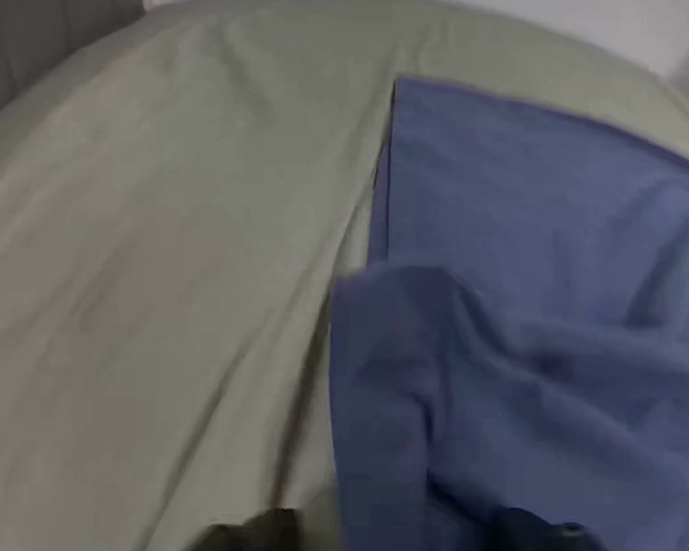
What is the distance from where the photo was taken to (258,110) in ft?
0.88

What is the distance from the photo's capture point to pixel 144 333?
0.473 ft

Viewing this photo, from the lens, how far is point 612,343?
155mm

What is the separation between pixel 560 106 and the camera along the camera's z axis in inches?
13.07

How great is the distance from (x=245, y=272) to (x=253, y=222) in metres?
0.03

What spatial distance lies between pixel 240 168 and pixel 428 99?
17.0cm

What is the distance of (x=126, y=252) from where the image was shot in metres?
0.17

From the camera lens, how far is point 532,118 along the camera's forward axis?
29.8 cm

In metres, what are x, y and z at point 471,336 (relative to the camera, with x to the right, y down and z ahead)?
(0.057, 0.027, 0.162)

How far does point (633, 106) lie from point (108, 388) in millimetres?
634

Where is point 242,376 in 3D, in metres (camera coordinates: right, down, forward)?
(-0.038, 0.036, 0.133)

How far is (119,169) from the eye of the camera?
0.22m

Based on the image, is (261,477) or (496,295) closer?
(261,477)

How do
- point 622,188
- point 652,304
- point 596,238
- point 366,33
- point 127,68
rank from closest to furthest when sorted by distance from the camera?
point 652,304 → point 596,238 → point 622,188 → point 127,68 → point 366,33

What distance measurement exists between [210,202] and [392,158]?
0.11 metres

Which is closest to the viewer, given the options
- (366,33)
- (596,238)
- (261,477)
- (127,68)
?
(261,477)

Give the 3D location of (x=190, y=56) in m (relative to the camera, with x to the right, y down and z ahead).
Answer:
(-0.177, -0.255, 0.374)

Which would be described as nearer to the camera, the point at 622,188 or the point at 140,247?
the point at 140,247

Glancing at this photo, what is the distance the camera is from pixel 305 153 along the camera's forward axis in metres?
0.23

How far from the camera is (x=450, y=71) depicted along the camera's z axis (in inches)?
13.87

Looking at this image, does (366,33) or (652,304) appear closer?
(652,304)

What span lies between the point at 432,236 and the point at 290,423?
4.40 inches
